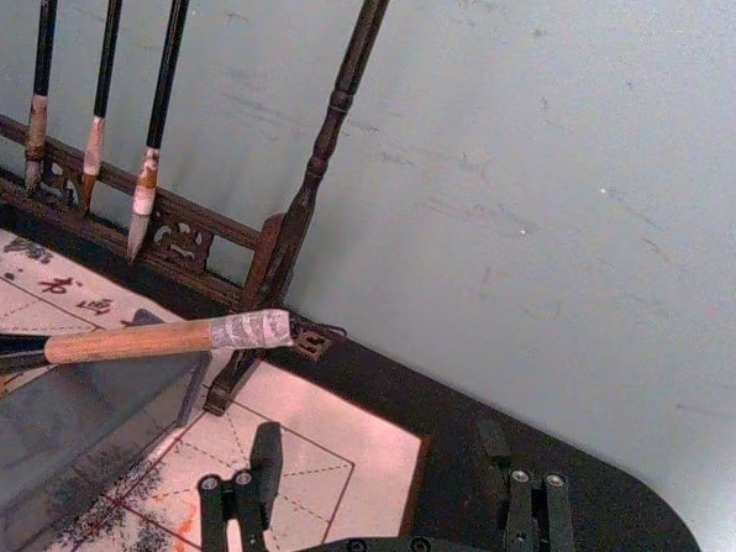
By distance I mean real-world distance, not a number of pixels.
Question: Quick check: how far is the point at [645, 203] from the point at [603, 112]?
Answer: I get 0.073 m.

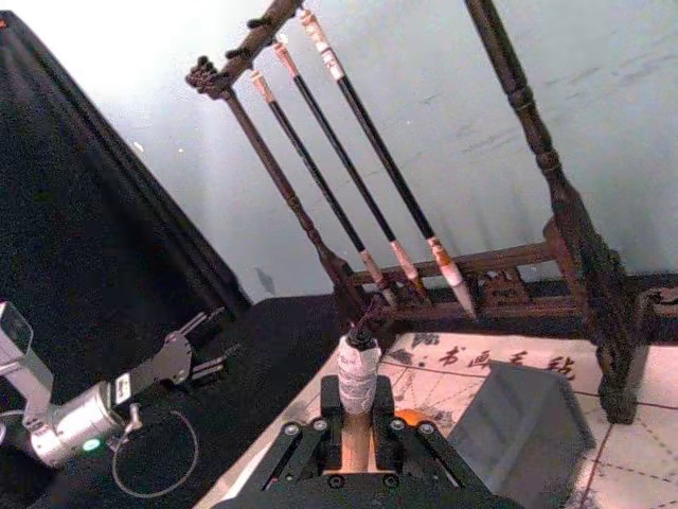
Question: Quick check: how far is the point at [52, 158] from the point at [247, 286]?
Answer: I get 0.503 m.

